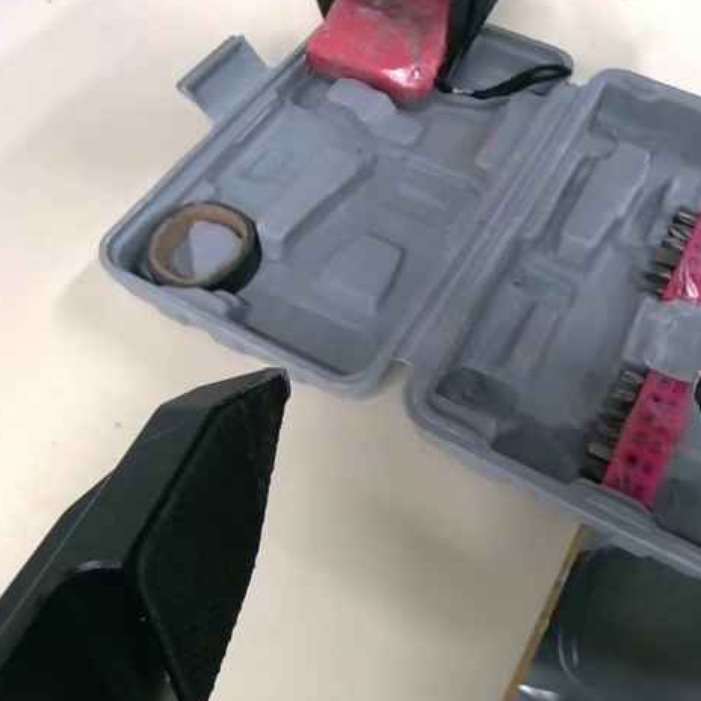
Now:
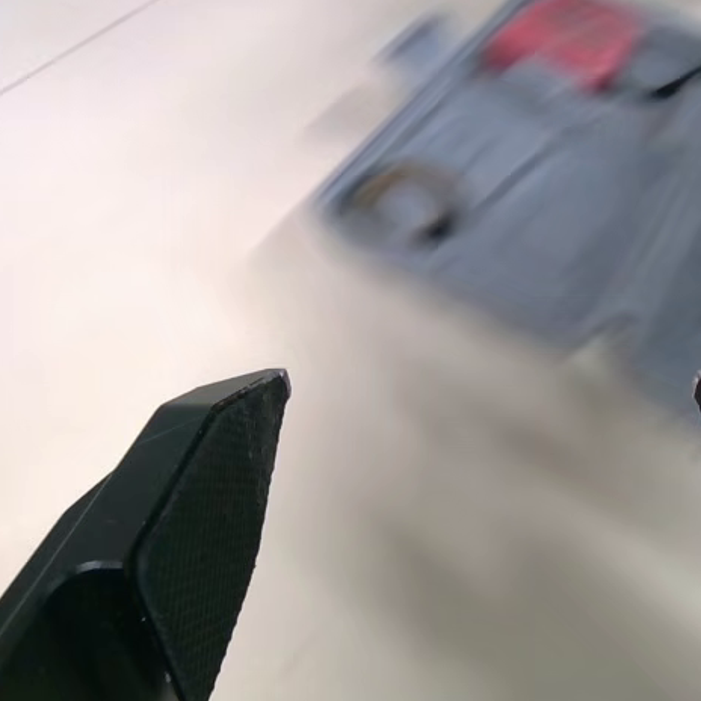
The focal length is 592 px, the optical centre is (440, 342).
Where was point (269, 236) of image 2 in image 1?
[63, 291]
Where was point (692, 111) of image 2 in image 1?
[511, 127]
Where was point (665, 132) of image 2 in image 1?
[484, 151]
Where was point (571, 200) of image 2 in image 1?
[384, 230]
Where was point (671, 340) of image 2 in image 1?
[474, 376]
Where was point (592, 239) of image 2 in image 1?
[402, 271]
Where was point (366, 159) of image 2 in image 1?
[164, 202]
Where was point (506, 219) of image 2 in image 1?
[314, 256]
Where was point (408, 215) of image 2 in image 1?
[207, 260]
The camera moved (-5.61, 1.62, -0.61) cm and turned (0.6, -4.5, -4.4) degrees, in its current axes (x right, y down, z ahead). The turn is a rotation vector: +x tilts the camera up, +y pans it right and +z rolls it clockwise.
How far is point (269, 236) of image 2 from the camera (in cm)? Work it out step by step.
Same point in image 1: (63, 291)
Lens distortion: small
With the camera's turn undone = (63, 291) rotated by (-0.6, 4.5, 4.4) degrees = (130, 274)
Parallax in x = 130 - 269 = -139 px
Pixels from centre = 130 - 440 = -310 px
Depth = (focal length * move right - pixels from centre * move ahead) / parallax = (592 * (-5.61) - (-310) * (-0.61)) / (-139) = (-3321.12 - 189.1) / (-139) = -3510.22 / (-139) = 25.3 cm
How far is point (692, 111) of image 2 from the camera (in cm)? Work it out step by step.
Same point in image 1: (511, 127)
Lens distortion: small
With the camera's turn undone = (511, 127) rotated by (-0.6, 4.5, 4.4) degrees = (575, 139)
Parallax in x = 575 - 692 = -117 px
Pixels from centre = 575 - 440 = 135 px
Depth = (focal length * move right - pixels from centre * move ahead) / parallax = (592 * (-5.61) - 135 * (-0.61)) / (-117) = (-3321.12 - (-82.35)) / (-117) = -3238.77 / (-117) = 27.7 cm
